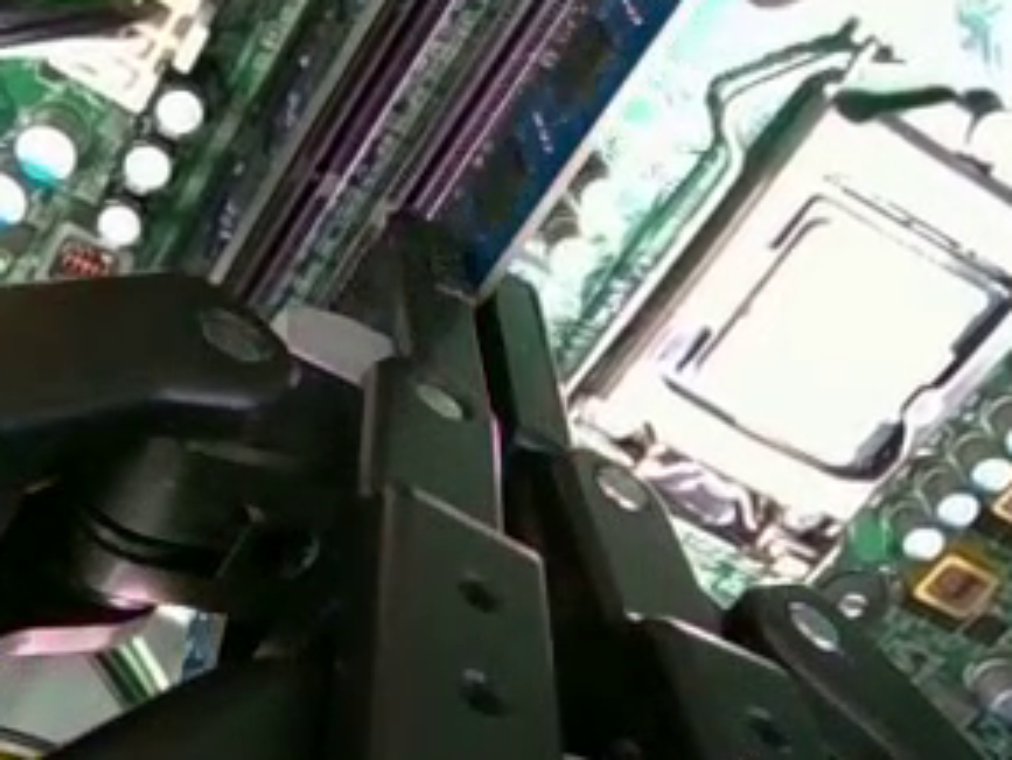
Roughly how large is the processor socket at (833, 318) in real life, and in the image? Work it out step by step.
Physical span ≈ 5.5 cm
Endpoints: (716, 473), (958, 156)
Apparent span = √((958 - 716)² + (473 - 156)²) = 399 px
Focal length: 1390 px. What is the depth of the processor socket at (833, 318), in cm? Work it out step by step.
Distance from the camera = focal length × physical span / apparent span = 1390 × 5.5 / 399 = 19.2 cm
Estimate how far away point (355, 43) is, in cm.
16.8
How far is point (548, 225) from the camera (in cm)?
18.9
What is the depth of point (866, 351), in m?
0.20
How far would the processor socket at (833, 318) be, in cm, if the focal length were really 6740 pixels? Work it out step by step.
Distance from the camera = focal length × physical span / apparent span = 6740 × 5.5 / 399 = 92.9 cm
